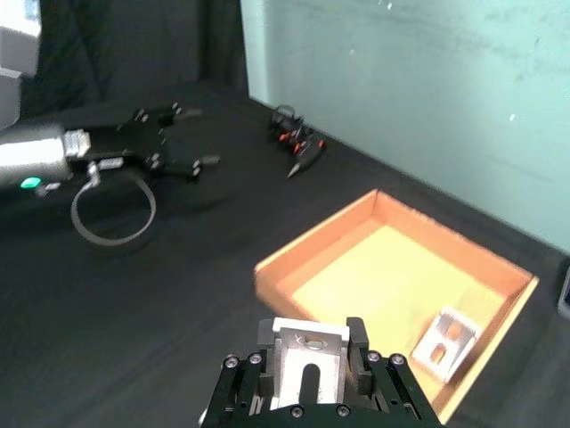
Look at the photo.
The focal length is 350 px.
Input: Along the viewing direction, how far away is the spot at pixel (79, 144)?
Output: 34.3 cm
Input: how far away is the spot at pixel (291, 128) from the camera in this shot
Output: 58.6 cm
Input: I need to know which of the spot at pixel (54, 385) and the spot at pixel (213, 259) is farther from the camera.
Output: The spot at pixel (213, 259)
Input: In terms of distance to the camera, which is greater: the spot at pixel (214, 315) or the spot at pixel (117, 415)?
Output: The spot at pixel (214, 315)
